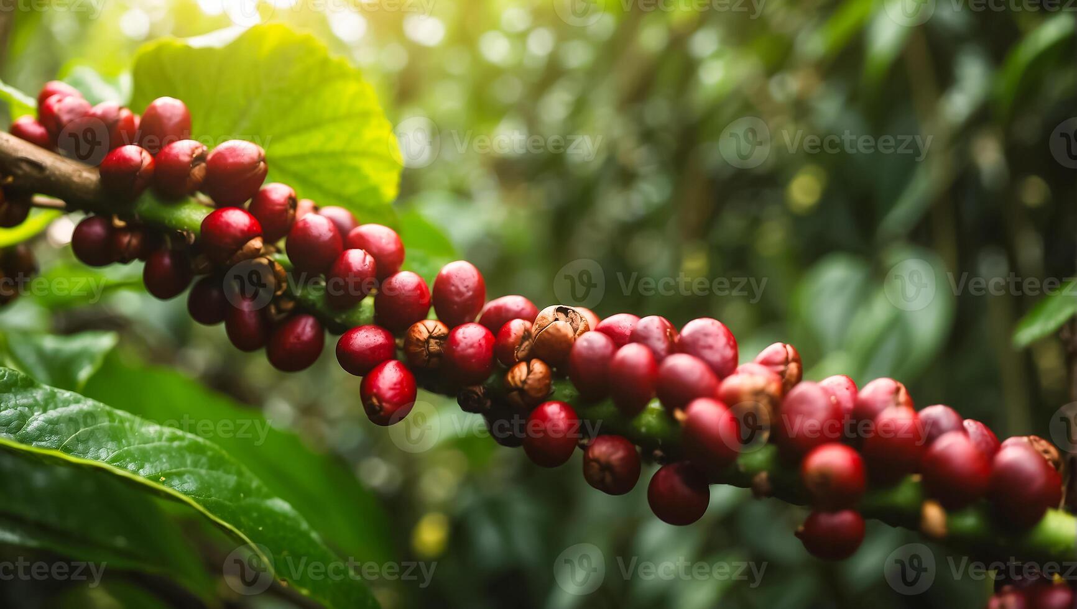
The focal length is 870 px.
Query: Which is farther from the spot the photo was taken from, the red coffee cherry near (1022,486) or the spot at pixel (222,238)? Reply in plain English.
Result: Of the red coffee cherry near (1022,486) and the spot at pixel (222,238), the one sitting further away is the spot at pixel (222,238).
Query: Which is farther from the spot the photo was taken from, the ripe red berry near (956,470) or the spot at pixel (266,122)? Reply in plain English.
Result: Of the ripe red berry near (956,470) and the spot at pixel (266,122), the one sitting further away is the spot at pixel (266,122).
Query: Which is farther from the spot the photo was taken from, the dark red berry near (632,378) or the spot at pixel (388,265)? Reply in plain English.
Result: Of the dark red berry near (632,378) and the spot at pixel (388,265), the one sitting further away is the spot at pixel (388,265).
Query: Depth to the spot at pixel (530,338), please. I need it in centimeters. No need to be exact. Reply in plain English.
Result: The spot at pixel (530,338) has a depth from the camera of 18 centimeters.
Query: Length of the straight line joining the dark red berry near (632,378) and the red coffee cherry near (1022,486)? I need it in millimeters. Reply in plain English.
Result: A straight line from the dark red berry near (632,378) to the red coffee cherry near (1022,486) would be 71 millimeters long.
